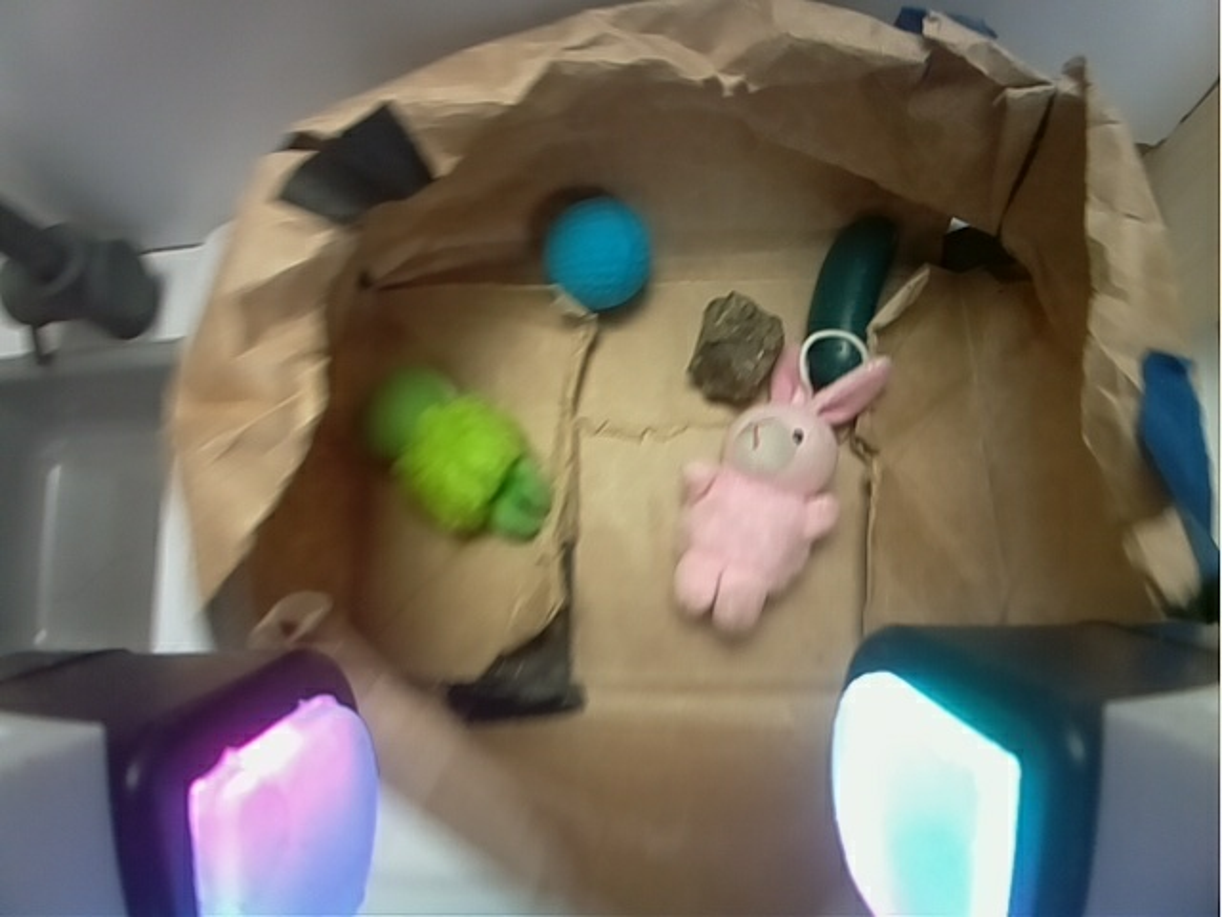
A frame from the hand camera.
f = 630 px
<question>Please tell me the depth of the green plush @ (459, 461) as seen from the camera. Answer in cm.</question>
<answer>Close to 21.5 cm.</answer>
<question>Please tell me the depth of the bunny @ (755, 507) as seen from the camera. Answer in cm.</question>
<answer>Close to 20.4 cm.</answer>
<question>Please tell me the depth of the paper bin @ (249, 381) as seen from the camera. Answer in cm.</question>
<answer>Close to 15.3 cm.</answer>
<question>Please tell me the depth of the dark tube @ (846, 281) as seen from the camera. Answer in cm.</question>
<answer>Close to 22.9 cm.</answer>
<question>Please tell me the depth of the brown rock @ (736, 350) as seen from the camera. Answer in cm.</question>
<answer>Close to 22.4 cm.</answer>
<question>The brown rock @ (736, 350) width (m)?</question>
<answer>Roughly 0.029 m.</answer>
